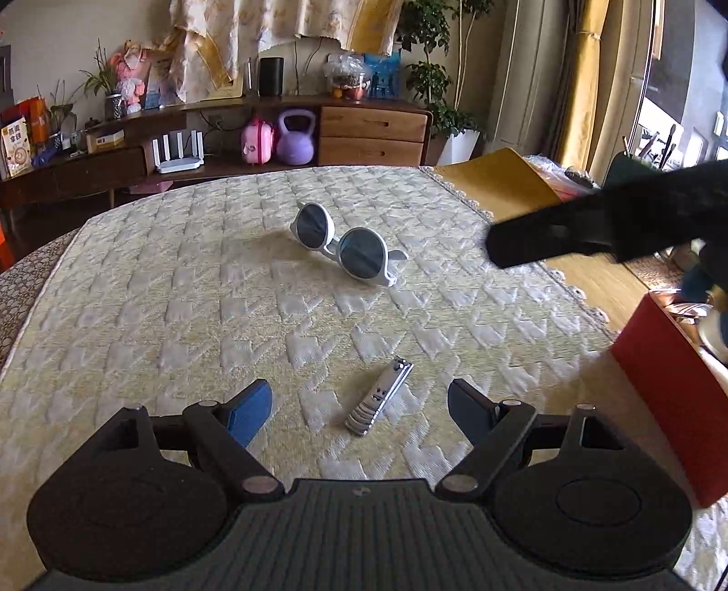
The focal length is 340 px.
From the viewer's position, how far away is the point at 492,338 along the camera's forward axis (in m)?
0.24

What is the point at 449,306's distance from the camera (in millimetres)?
263

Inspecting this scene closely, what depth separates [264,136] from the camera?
1359 mm

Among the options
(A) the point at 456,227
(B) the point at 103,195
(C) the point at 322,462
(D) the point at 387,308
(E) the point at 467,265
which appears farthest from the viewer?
(B) the point at 103,195

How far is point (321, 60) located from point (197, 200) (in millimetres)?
1534

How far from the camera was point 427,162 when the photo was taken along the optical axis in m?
1.58

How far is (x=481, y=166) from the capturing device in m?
0.54

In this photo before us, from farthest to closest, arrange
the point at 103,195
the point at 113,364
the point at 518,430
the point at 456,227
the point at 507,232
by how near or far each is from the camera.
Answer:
the point at 103,195, the point at 456,227, the point at 113,364, the point at 507,232, the point at 518,430

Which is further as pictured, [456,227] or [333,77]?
[333,77]

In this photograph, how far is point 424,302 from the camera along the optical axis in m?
0.26

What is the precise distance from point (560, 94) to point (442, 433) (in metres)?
1.75

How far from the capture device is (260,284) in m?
0.26

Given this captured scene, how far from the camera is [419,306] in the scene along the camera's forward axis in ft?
0.85

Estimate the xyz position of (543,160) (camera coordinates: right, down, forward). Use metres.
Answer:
(0.347, -0.271, 0.537)

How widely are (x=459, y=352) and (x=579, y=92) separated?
1621 mm

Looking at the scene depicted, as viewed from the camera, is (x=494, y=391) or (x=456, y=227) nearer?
(x=494, y=391)

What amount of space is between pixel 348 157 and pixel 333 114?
0.704 ft

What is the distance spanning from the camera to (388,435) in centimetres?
17.2

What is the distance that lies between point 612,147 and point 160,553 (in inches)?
76.22

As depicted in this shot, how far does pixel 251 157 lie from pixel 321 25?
0.73 metres

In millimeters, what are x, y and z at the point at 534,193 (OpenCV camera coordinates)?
(281, -177, 479)

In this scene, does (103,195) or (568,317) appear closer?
(568,317)

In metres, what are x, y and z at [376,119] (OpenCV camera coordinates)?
(0.069, -0.827, 1.380)
